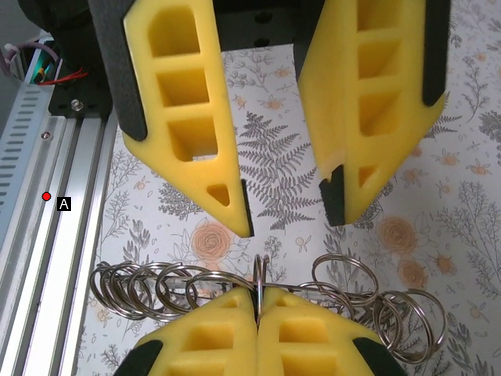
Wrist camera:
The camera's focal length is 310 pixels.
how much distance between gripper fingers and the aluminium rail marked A roughly 32.2 cm
